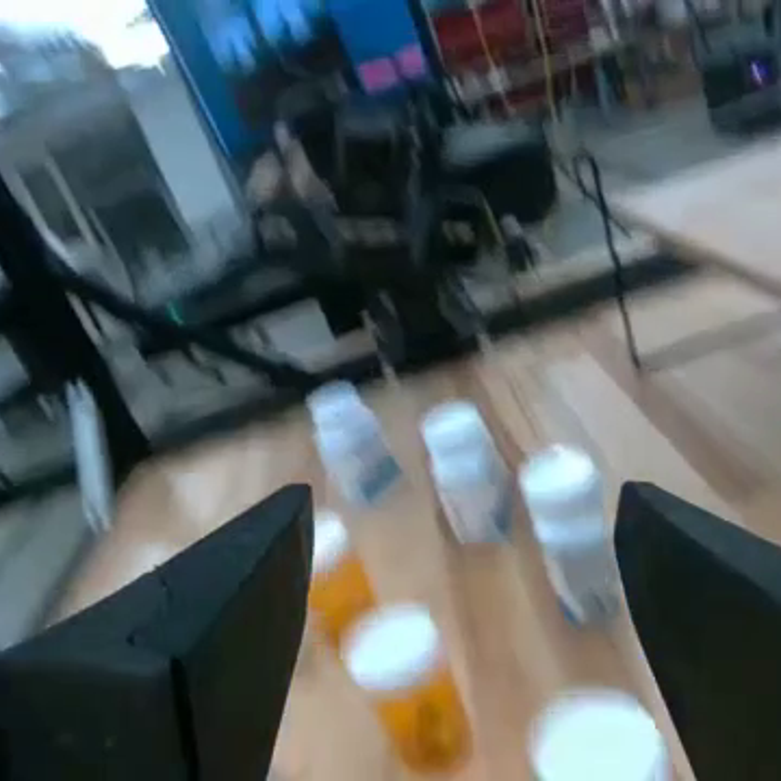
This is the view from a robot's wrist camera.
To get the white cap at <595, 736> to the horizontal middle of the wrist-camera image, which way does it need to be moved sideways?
left
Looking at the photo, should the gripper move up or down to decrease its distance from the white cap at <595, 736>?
down
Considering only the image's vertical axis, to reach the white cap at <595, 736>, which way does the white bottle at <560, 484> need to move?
down
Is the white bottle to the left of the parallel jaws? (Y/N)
N.
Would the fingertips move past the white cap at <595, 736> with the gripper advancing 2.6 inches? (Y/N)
N.
